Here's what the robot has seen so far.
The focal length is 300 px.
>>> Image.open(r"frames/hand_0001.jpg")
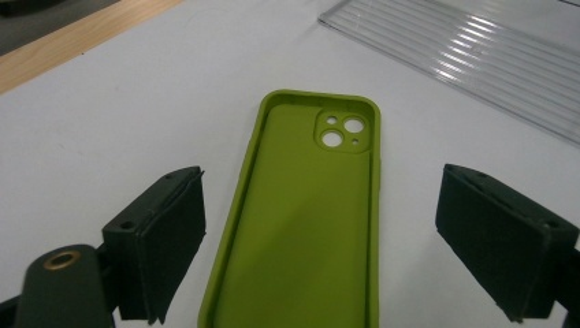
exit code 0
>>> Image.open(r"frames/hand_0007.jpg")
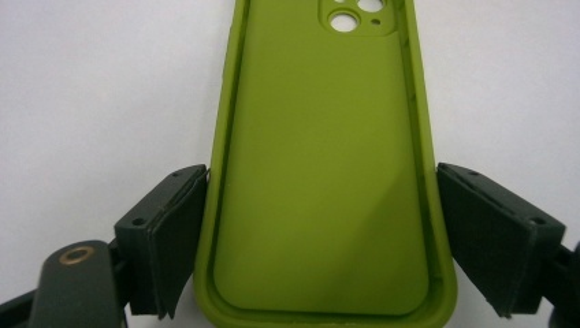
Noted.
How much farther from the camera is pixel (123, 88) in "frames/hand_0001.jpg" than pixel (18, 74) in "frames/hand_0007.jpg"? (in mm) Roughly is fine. 95mm
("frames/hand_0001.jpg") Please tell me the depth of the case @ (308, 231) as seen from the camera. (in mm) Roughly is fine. approx. 155mm
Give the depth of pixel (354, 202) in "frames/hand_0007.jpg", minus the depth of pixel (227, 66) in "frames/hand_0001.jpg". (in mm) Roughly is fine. -142mm
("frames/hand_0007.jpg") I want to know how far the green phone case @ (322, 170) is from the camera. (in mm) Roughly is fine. approx. 94mm
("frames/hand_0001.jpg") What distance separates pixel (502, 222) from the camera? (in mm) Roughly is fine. approx. 71mm
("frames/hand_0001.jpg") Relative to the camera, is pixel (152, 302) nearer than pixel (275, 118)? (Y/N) Y
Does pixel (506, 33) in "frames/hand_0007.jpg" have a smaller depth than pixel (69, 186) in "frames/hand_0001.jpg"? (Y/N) Y
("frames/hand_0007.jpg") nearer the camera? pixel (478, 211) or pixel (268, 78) pixel (478, 211)
